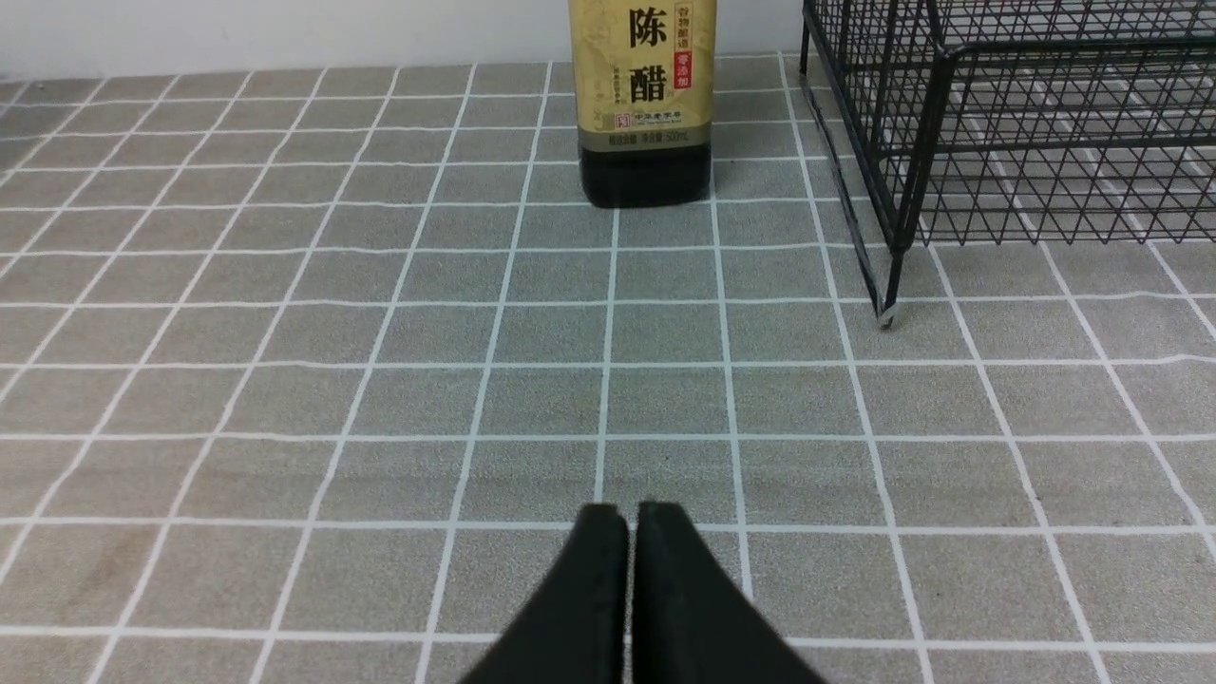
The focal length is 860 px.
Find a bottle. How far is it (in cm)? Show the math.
Position in the image: (639, 39)
Edges: (577, 104), (712, 104)
Span in the image = 712 - 577 = 135 px
Real span: about 6.0 cm
Distance from the camera = focal length * real span / span in the image = 860 * 6.0 / 135 = 38.2 cm
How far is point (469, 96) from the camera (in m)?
0.517
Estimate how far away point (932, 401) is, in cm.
31.9
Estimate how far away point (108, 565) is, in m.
0.278
